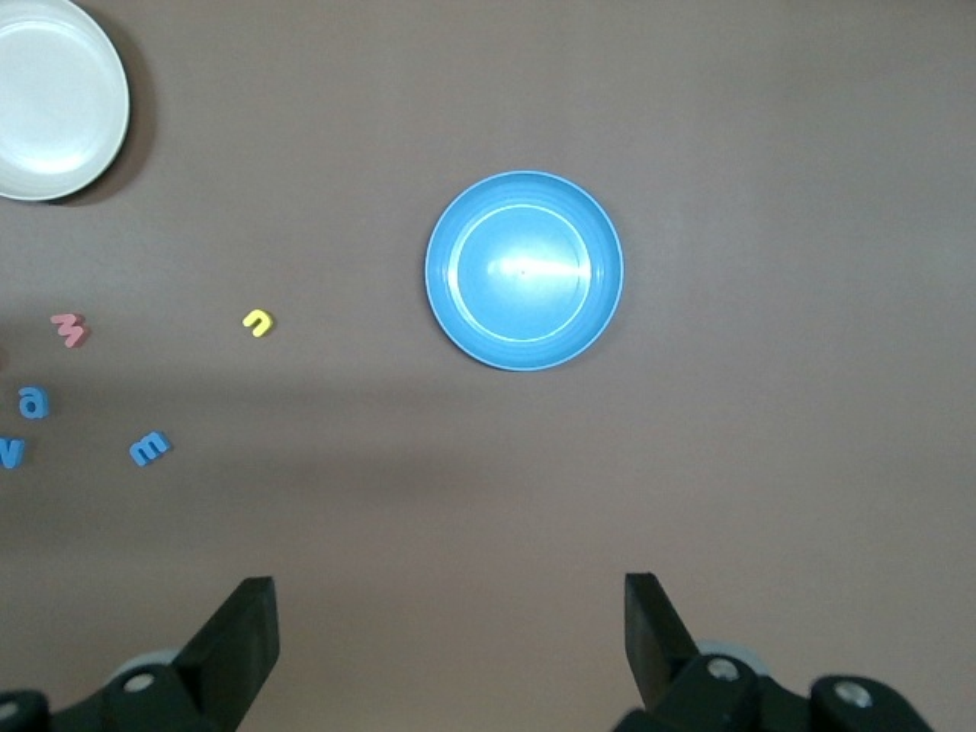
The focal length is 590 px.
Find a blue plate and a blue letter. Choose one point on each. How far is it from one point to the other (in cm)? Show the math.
Blue plate: at (523, 252), depth ≈ 60.2 cm
Blue letter: at (144, 450), depth ≈ 61.5 cm
Difference across the image ≈ 44.7 cm
Depth difference = 61.5 - 60.2 = 1.3 cm
Distance = √(difference across the image² + depth difference²) = √(44.7² + 1.3²) = 44.7 cm
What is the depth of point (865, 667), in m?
0.66
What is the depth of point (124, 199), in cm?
59.7
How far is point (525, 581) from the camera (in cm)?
64.1
